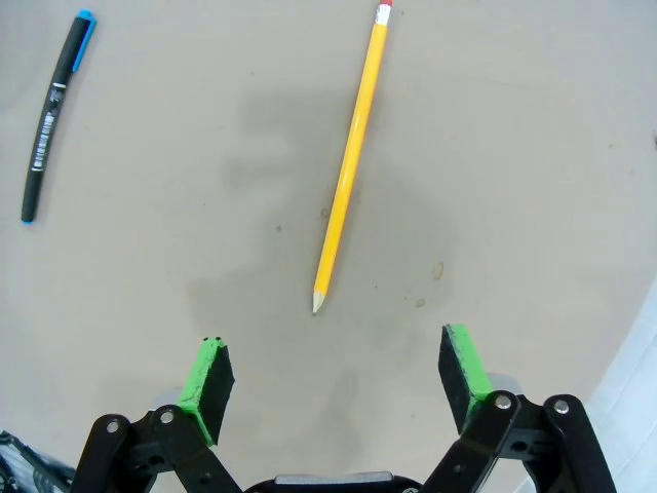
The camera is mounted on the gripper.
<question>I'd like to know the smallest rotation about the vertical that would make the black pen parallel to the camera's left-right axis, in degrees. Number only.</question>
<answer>66</answer>
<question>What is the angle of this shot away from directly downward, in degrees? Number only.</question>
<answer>17</answer>
